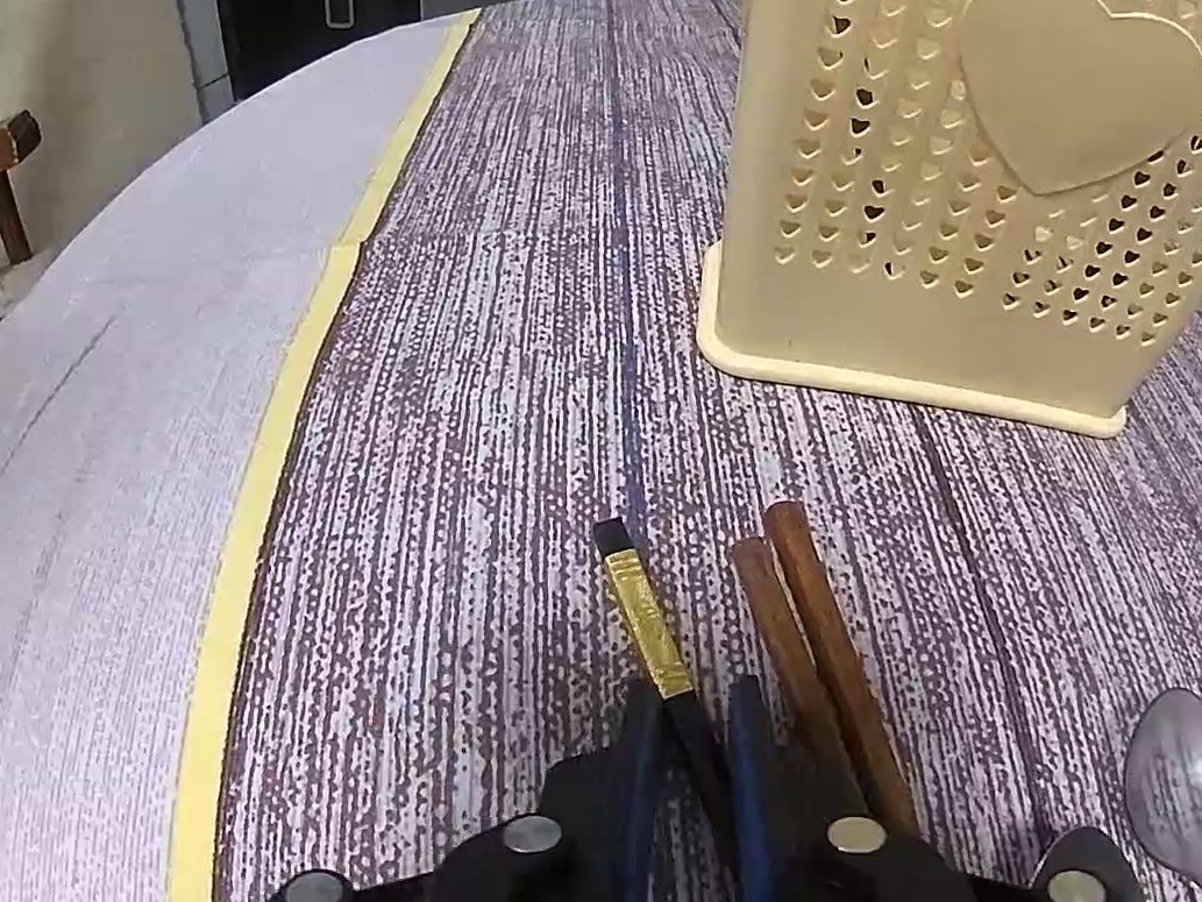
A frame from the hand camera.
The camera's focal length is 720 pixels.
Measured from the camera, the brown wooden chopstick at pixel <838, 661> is 5 in away.
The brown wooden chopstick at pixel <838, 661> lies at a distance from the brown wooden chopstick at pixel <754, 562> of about 1 in.
